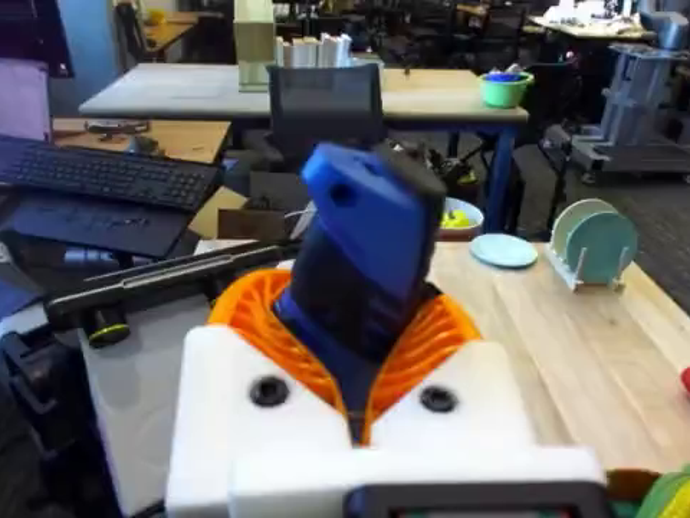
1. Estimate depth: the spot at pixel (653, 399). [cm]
Roughly 63.1 cm
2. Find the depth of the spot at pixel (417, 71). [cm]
Roughly 294.8 cm
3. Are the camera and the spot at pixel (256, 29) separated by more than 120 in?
No
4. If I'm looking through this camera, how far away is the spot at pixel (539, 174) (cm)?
Roughly 359.3 cm
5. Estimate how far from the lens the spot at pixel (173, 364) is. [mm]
Roughly 286 mm
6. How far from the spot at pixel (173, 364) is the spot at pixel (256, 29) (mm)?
Roughly 2371 mm
